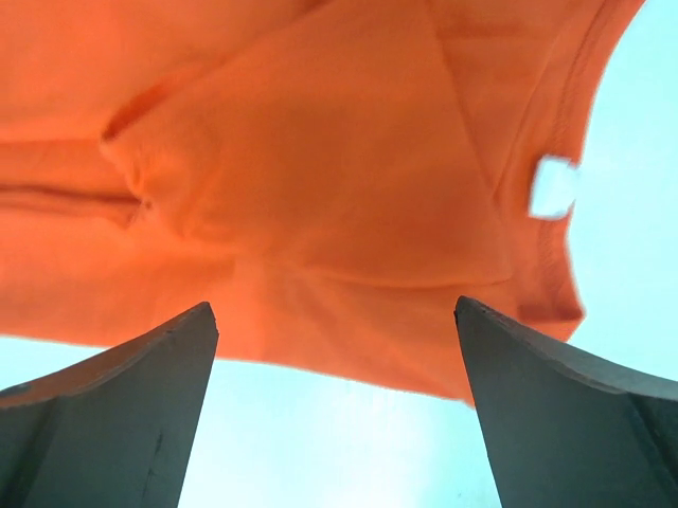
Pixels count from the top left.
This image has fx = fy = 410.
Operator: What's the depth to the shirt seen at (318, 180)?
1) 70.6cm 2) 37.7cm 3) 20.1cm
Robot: 3)
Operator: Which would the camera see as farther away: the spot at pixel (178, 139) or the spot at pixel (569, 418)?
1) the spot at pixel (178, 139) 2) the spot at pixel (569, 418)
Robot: 1)
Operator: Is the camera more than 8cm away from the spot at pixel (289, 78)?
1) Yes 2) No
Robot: 1)
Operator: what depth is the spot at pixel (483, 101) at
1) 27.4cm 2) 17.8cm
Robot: 2)
